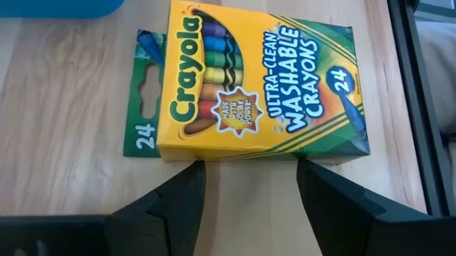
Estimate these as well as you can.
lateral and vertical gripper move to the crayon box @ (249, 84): left: 0.1 in, up: 1.5 in
